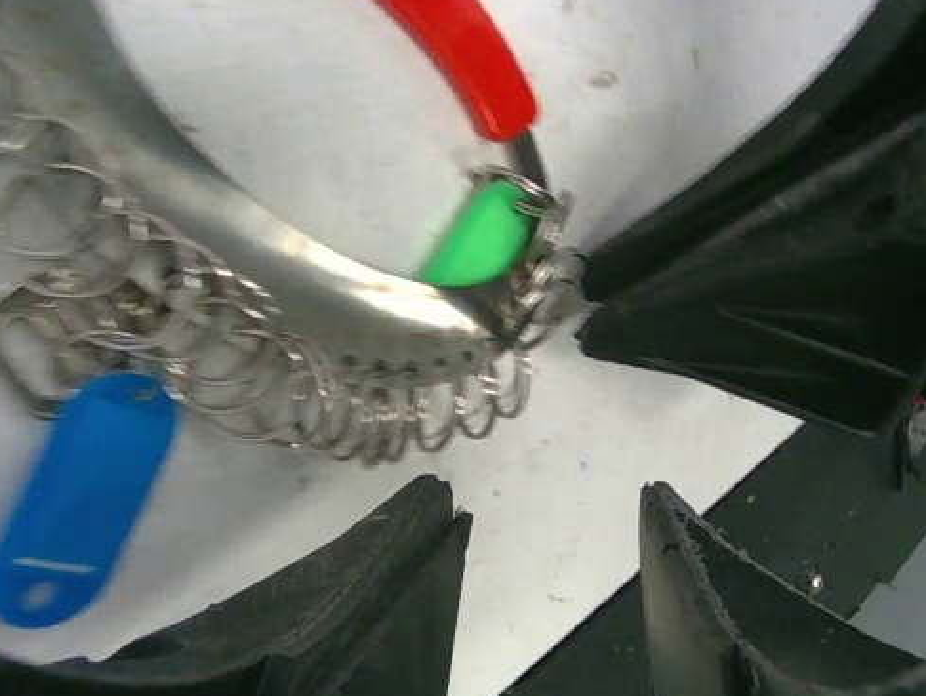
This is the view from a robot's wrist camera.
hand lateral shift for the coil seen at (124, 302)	7.7 centimeters to the left
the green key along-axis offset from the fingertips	7.7 centimeters
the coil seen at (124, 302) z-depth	14.9 centimeters
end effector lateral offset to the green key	1.6 centimeters to the left
